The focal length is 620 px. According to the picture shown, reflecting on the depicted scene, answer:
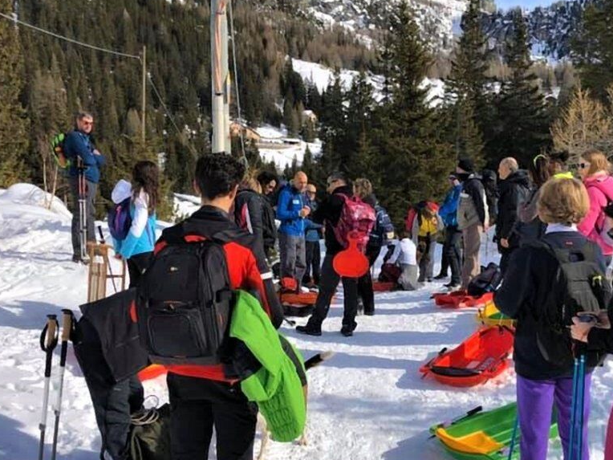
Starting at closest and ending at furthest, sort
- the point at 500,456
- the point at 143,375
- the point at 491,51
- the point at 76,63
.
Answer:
the point at 500,456
the point at 143,375
the point at 491,51
the point at 76,63

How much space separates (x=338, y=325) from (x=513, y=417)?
382 cm

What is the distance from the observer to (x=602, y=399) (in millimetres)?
5195

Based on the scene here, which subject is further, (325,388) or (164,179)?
(164,179)

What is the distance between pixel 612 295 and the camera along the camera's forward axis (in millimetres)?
2740

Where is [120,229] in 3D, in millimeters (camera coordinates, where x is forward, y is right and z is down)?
(5795, -1673, 3)

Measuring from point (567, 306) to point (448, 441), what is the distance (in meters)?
1.73

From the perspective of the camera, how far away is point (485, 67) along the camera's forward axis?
151ft

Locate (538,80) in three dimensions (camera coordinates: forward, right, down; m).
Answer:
(45.75, 17.28, -11.07)

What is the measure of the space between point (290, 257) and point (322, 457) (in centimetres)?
543

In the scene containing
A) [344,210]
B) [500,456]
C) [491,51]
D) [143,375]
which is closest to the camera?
[500,456]

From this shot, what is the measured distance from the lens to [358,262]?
729 cm

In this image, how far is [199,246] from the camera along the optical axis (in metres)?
2.78

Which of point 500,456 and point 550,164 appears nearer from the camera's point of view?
point 500,456

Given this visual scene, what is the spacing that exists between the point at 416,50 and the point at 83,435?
32.8 meters

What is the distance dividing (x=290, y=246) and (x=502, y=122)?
128 ft

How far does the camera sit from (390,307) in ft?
30.4

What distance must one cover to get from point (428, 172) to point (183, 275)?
3228 centimetres

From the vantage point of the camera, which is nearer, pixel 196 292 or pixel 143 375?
pixel 196 292

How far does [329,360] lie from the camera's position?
22.1ft

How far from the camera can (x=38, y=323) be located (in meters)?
7.99

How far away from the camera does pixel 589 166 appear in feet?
19.3

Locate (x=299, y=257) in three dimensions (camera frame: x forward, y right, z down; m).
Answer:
(9.92, -0.10, 0.44)
